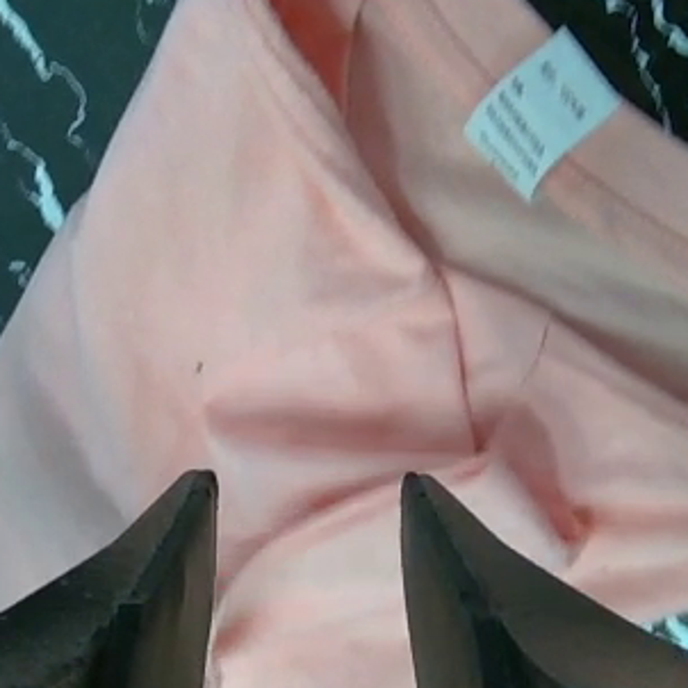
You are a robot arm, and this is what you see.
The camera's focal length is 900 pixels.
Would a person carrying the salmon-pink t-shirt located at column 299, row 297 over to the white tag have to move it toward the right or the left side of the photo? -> right
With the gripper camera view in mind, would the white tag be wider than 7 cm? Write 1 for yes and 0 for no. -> 0
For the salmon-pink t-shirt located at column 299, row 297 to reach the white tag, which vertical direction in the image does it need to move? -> up
